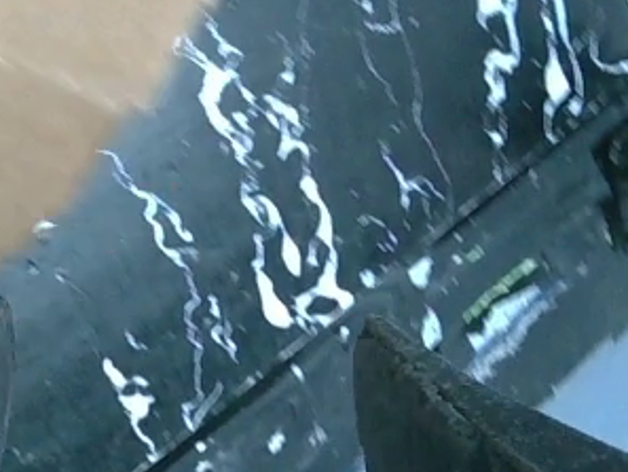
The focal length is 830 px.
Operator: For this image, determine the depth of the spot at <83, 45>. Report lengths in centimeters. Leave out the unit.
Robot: 7
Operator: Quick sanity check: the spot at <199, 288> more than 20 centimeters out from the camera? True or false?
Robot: True
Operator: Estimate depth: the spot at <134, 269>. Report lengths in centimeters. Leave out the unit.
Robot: 27
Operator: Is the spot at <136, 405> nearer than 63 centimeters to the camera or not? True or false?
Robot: True
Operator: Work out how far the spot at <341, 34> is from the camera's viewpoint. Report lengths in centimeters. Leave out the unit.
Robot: 31
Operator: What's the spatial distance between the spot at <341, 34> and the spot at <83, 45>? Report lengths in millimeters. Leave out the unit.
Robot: 247
